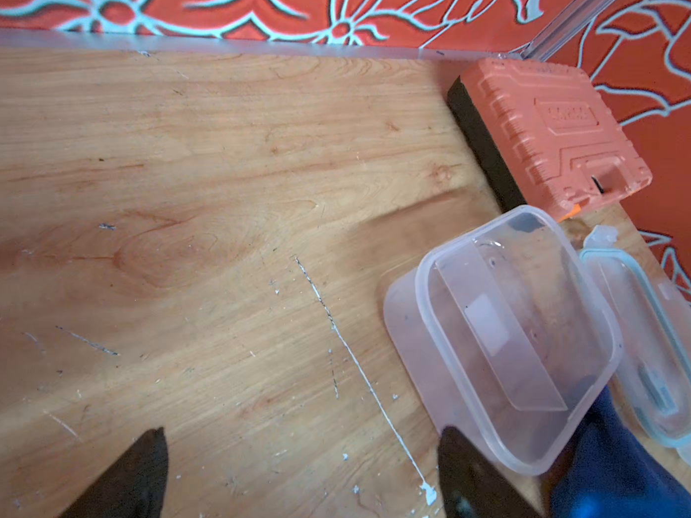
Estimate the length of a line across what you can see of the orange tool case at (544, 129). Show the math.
Real span ≈ 18.4 cm
Endpoints: (509, 60), (586, 210)
Apparent span = √((586 − 509)² + (210 − 60)²) = 169 px
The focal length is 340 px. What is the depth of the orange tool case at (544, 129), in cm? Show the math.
Depth = focal length × real span ÷ apparent span = 340 × 18.4 ÷ 169 = 37.0 cm
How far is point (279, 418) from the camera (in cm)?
20.5
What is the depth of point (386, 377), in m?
0.246
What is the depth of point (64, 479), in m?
0.157
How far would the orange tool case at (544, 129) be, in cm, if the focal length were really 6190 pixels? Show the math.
Depth = focal length × real span ÷ apparent span = 6190 × 18.4 ÷ 169 = 673.9 cm
